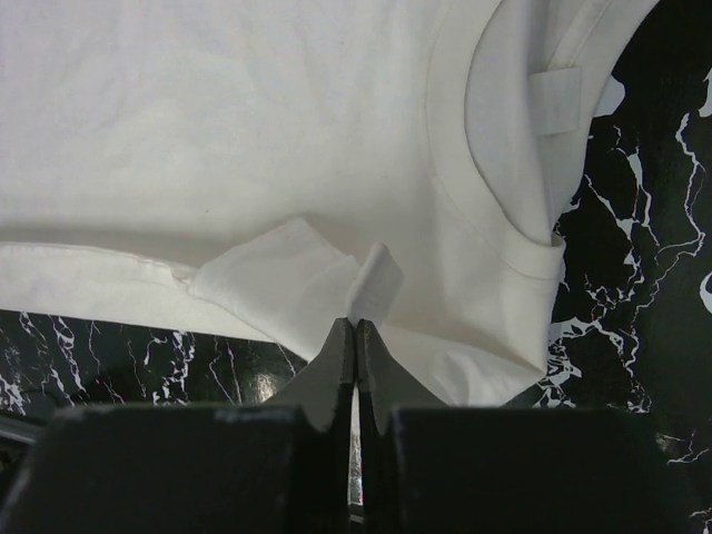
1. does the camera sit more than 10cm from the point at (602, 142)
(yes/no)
Yes.
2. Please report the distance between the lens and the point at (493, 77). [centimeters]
Close to 22.6cm.
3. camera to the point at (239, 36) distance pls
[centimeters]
The depth is 26.1cm.
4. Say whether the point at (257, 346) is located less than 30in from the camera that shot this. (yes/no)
Yes.
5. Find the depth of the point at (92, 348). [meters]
The point at (92, 348) sits about 0.437m away.
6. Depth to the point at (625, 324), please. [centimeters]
Somewhere near 25.6cm.
